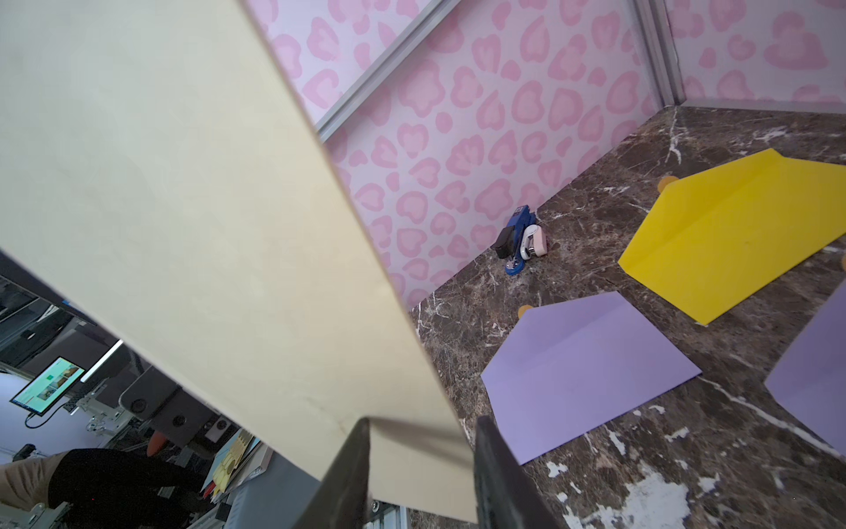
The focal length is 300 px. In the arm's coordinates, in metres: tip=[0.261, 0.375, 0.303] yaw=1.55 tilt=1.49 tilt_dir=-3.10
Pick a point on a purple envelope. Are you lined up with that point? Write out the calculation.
Purple envelope: at (583, 360)
Going straight down, the gripper lands at: (421, 434)
Offset right in the image ≈ 0.041 m
Offset up in the image ≈ 0.206 m
Image right, in the arm's axes = (cos(yaw), sin(yaw)) = (cos(1.55), sin(1.55)) = (0.021, 1.000)
Image up, in the arm's axes = (-sin(yaw), cos(yaw)) = (-1.000, 0.021)
Move = offset right * image right + offset up * image up = 0.041 * (0.021, 1.000) + 0.206 * (-1.000, 0.021) = (-0.205, 0.045) m
New position = tip + move = (0.261, 0.375) + (-0.205, 0.045) = (0.056, 0.420) m
Distance to move = sqrt((-0.205)^2 + 0.045^2) = 0.210 m
Lined up (within 0.02 m)? 0.210 >= 0.02, so no
